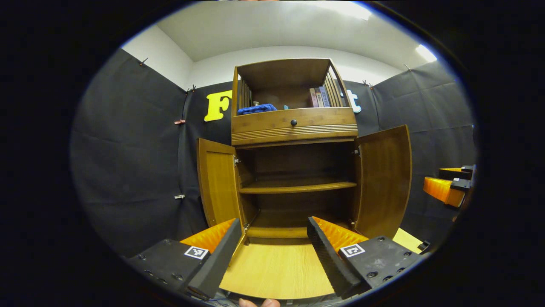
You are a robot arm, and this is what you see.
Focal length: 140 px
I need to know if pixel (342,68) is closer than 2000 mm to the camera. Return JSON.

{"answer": true}

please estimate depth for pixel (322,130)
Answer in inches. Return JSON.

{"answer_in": 20.4}

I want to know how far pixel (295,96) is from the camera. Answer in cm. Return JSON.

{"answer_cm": 92.9}

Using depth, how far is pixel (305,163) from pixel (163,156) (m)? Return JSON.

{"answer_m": 1.060}

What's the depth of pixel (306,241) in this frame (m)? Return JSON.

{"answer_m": 0.565}

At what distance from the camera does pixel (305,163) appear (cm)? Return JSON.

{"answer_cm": 88.9}

